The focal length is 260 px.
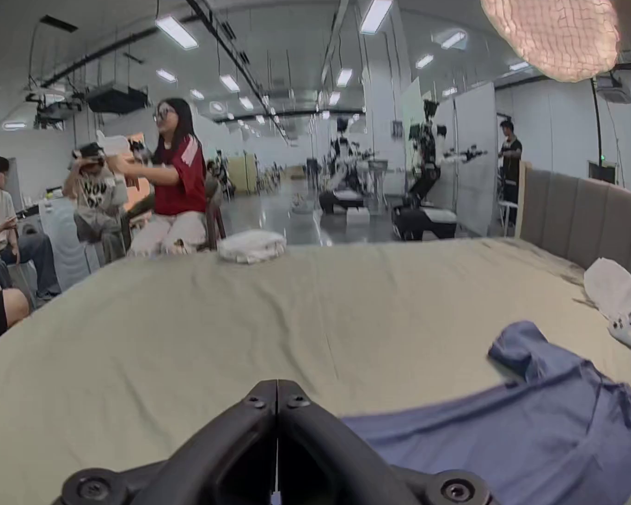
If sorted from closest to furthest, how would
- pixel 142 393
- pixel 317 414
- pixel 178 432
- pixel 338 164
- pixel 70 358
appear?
pixel 317 414
pixel 178 432
pixel 142 393
pixel 70 358
pixel 338 164

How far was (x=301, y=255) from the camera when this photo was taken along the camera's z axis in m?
0.92

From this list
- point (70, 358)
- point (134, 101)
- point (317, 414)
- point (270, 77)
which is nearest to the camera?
point (317, 414)

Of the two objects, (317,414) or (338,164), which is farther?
(338,164)

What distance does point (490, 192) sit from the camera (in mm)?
2505

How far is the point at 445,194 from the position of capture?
367.8cm

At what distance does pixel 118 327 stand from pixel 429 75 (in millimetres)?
8662

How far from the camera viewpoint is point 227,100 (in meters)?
6.64

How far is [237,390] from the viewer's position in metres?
0.34

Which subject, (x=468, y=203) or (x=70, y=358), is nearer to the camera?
(x=70, y=358)

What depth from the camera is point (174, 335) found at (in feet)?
1.52

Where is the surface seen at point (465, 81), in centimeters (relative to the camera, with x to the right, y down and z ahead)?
(472.4, -516.3, 612.8)

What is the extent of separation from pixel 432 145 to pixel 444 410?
8.904 ft

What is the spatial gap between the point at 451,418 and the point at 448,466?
0.248 feet

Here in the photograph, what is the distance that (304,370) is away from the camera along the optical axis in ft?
1.27

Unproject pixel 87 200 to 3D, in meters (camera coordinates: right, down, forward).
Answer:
(-1.510, -0.386, 1.288)

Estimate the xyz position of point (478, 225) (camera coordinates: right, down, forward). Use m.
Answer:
(2.001, -0.348, 2.839)

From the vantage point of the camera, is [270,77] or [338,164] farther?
[270,77]

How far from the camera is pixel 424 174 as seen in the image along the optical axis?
2.62m

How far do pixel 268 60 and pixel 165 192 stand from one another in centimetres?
723.9

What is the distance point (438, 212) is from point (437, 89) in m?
6.14

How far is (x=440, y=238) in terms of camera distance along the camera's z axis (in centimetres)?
264.6

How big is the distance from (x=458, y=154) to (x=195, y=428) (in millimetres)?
2980
